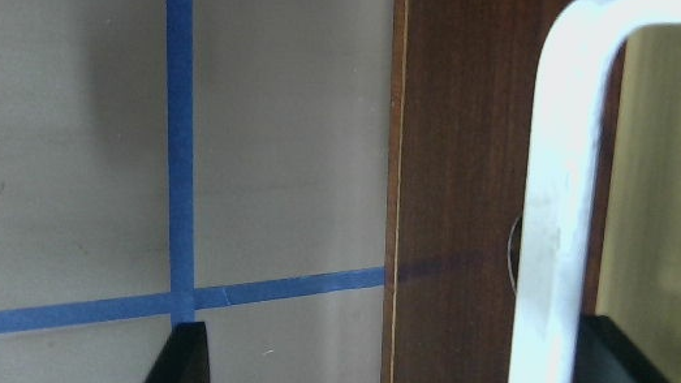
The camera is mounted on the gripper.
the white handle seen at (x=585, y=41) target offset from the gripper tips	right 1.3 in; up 3.0 in; back 1.5 in
